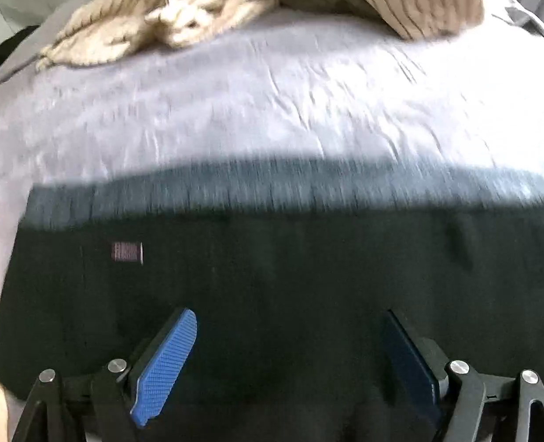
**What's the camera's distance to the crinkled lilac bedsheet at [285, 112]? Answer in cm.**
It's 20.8 cm away.

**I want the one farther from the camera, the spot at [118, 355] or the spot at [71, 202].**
The spot at [71, 202] is the more distant one.

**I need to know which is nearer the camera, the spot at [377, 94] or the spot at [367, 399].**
Looks like the spot at [367, 399].

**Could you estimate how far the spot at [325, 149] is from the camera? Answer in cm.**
19.2 cm from the camera.

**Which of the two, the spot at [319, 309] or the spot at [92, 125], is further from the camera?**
The spot at [92, 125].

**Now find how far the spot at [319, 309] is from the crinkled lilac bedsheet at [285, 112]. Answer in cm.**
roughly 15.2 cm

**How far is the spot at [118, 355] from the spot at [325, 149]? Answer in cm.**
approx 20.1 cm

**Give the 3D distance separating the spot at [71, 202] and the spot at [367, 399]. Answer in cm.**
Somewhere around 26.0 cm.

